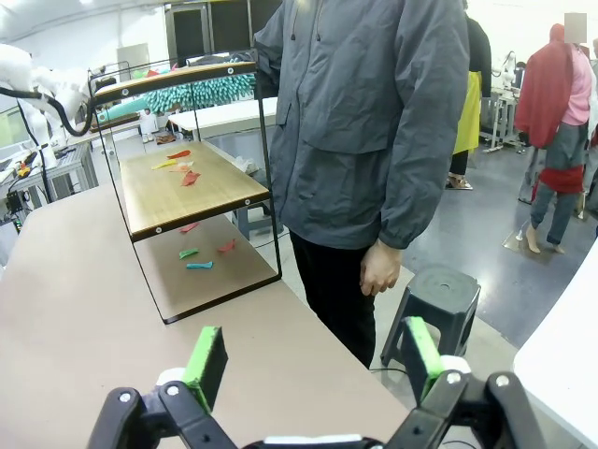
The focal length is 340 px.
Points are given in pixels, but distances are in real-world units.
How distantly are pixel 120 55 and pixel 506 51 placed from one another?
646.4 centimetres

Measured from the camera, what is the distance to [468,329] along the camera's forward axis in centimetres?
120.1

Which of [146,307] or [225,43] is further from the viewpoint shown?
[225,43]

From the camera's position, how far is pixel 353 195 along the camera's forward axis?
2.069 feet

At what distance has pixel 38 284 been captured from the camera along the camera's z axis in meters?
0.568

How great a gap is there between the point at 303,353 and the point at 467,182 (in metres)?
2.985

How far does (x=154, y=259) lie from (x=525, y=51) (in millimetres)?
5586

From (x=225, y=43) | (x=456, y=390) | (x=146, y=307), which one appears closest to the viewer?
(x=456, y=390)

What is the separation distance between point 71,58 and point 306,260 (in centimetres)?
597.0

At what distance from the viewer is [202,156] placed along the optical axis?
0.655 metres

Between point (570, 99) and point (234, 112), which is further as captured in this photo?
point (234, 112)

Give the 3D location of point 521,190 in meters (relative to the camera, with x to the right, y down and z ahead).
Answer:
(1.940, -0.378, 2.470)

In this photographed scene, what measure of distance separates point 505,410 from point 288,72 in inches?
27.27

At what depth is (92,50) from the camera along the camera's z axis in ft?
14.530

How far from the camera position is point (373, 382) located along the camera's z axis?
1.240 feet

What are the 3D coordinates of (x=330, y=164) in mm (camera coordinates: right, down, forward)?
(59, -132, 629)

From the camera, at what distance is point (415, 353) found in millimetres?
114

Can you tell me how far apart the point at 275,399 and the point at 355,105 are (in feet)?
1.560

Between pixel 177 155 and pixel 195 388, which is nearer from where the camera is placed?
pixel 195 388

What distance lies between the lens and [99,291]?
21.62 inches

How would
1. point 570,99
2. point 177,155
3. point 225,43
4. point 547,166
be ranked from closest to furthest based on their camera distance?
point 177,155 < point 570,99 < point 547,166 < point 225,43

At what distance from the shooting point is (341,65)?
1.726 feet

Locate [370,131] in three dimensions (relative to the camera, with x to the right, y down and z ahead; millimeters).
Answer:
(126, -181, 570)
